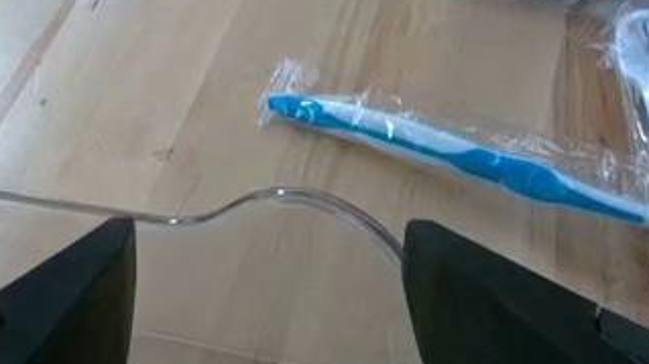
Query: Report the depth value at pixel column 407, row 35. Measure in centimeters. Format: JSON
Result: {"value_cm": 27.6}
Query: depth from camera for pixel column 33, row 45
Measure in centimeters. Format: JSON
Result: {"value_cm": 30.4}
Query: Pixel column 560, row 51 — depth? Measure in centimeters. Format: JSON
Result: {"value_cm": 26.2}
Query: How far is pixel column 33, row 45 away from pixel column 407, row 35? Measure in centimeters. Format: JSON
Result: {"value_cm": 17.9}
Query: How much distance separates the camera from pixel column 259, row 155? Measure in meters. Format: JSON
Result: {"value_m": 0.256}
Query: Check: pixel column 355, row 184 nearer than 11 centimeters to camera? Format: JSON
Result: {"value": false}
